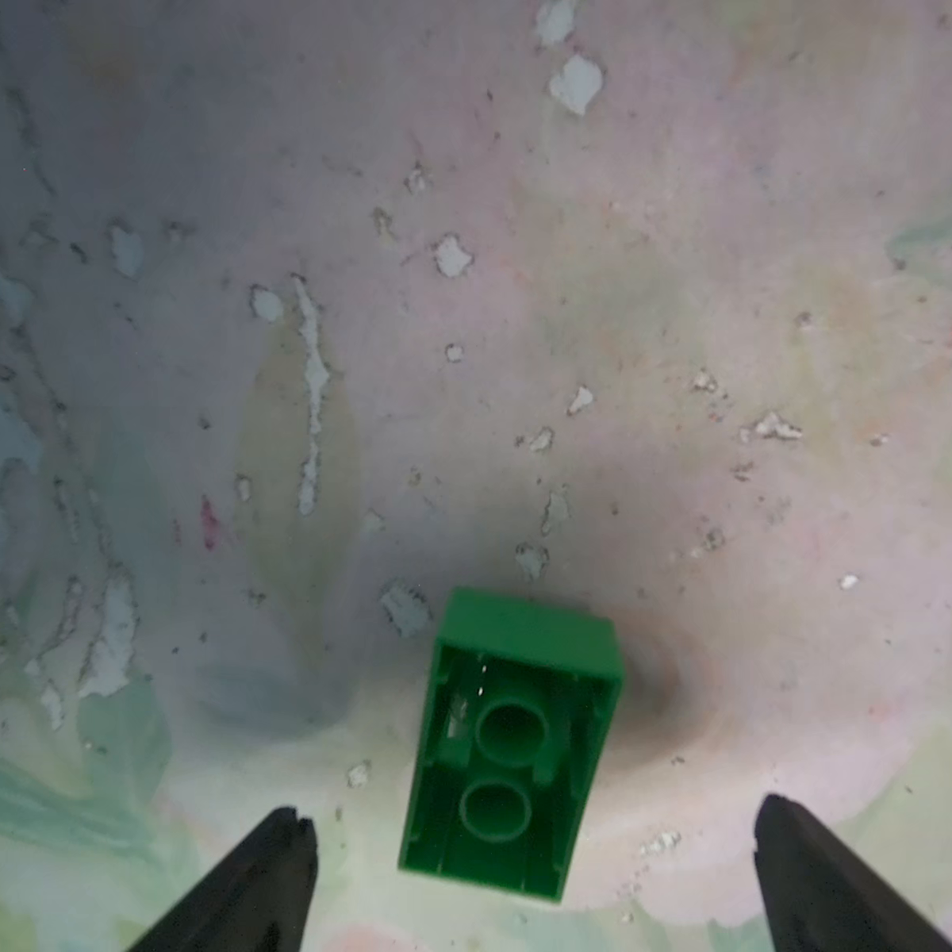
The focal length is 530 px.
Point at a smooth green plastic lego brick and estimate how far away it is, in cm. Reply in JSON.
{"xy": [527, 676], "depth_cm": 9.4}
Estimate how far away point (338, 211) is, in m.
0.088
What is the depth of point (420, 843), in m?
0.103
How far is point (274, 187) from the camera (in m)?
0.087
